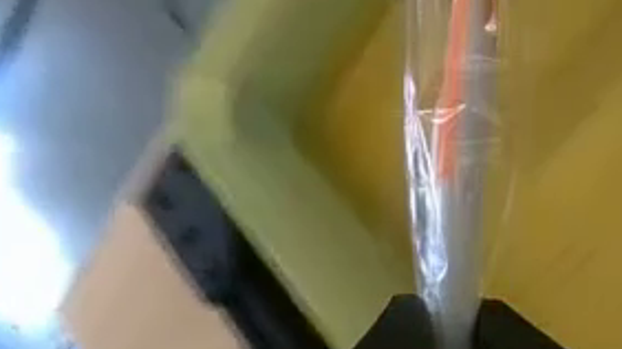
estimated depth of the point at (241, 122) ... 25.8 cm
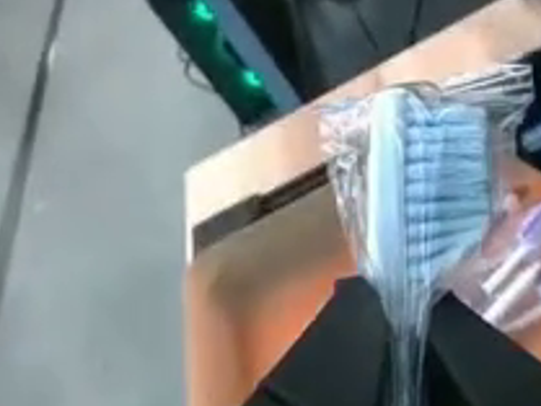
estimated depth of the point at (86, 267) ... 241.9 cm
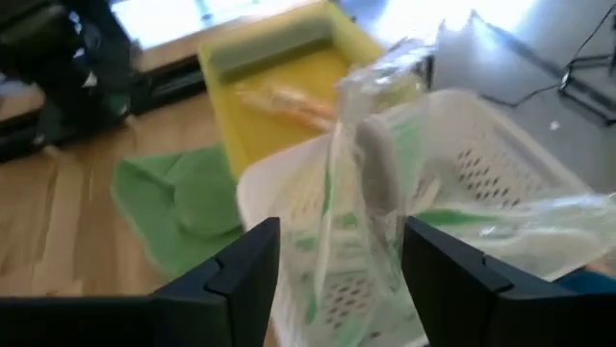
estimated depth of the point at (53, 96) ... 37.8 cm
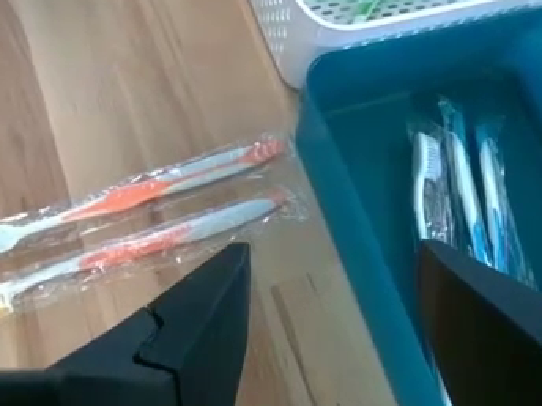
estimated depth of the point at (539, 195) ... 33.5 cm
